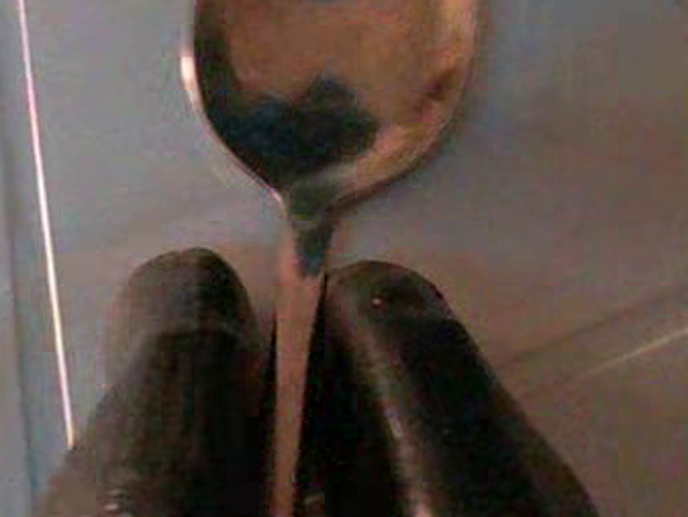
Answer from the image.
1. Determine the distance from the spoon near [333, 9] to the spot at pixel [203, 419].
7.4 cm
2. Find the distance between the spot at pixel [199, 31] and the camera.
12.4 cm
